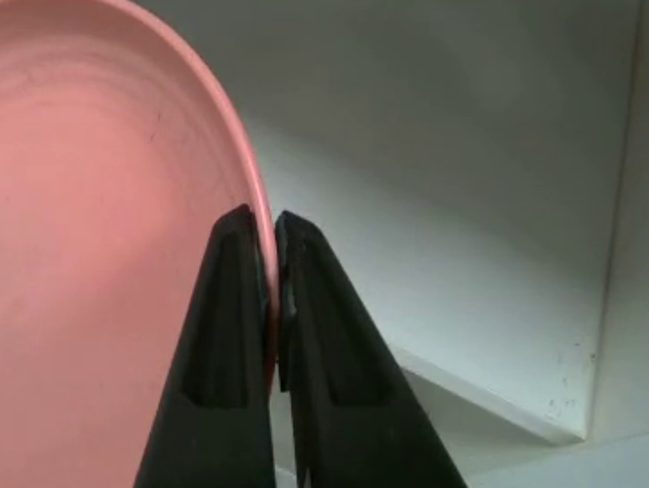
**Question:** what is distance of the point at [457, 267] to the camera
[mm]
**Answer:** Approx. 270 mm

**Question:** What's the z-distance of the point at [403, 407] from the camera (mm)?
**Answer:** Approx. 81 mm

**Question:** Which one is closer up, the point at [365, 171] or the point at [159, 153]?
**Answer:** The point at [159, 153]

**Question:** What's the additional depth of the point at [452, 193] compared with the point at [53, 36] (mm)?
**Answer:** Approx. 137 mm

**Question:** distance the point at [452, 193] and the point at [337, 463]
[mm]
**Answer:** Approx. 224 mm

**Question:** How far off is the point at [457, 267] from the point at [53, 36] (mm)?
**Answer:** Approx. 190 mm

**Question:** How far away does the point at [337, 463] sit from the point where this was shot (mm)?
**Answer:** Approx. 73 mm

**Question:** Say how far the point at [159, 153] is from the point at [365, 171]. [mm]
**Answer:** Approx. 147 mm

